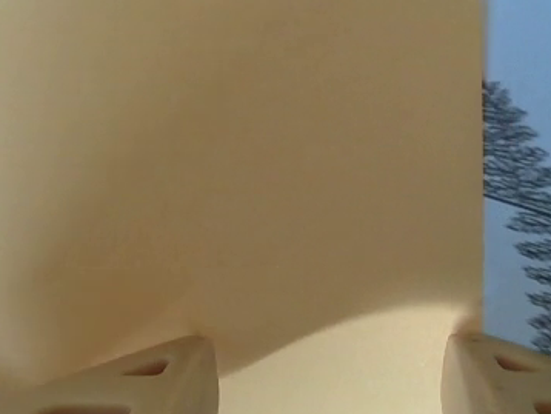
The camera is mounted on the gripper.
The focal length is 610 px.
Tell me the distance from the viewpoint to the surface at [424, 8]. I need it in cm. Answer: ~7.3 cm
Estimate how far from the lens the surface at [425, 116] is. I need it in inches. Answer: ~3.1 in
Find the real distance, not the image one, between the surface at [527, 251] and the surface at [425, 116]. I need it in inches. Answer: ~0.9 in
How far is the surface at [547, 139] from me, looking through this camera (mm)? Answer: ~68 mm
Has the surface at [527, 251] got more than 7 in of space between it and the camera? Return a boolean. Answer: False
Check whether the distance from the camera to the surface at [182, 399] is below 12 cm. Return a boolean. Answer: True
